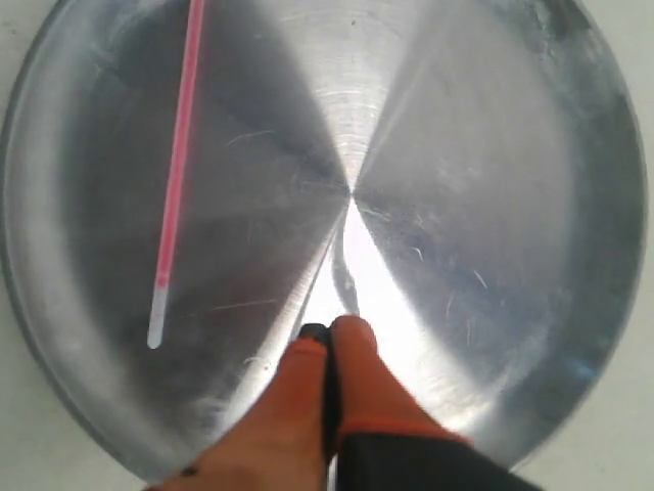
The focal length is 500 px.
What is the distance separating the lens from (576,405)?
0.227 meters

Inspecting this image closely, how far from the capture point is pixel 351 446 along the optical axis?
0.069 metres

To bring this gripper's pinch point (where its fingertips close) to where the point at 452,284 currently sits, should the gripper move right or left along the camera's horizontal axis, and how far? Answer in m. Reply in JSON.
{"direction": "right", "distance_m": 0.055}

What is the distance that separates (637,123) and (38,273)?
0.877 feet

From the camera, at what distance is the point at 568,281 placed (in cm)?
23.6

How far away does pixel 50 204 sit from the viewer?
19.2 cm

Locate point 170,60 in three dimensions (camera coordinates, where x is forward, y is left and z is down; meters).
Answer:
(0.206, 0.063, -0.066)

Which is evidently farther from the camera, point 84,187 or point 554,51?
point 554,51

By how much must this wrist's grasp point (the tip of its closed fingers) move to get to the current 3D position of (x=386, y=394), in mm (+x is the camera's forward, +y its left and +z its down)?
(-38, -8, -6)

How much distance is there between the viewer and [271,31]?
21.5 cm

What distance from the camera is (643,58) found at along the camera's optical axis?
25.4cm

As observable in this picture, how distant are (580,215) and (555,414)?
91 mm

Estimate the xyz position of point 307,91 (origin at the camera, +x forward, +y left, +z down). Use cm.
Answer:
(21.7, 0.8, -5.7)

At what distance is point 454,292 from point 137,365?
13.6cm

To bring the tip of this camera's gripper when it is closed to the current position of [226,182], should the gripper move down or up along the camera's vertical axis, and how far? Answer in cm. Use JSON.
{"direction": "up", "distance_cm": 5.1}

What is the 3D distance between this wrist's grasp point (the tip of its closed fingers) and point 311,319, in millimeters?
93

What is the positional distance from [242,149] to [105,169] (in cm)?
5.4

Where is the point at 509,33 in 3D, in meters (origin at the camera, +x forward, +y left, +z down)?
(0.235, -0.085, -0.088)

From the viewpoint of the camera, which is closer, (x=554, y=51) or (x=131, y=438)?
(x=131, y=438)

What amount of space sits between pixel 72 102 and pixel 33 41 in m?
0.027

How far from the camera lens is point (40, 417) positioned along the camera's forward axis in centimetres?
19.3

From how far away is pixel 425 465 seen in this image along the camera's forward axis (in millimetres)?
62

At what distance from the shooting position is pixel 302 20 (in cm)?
21.8

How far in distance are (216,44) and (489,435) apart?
0.205 m
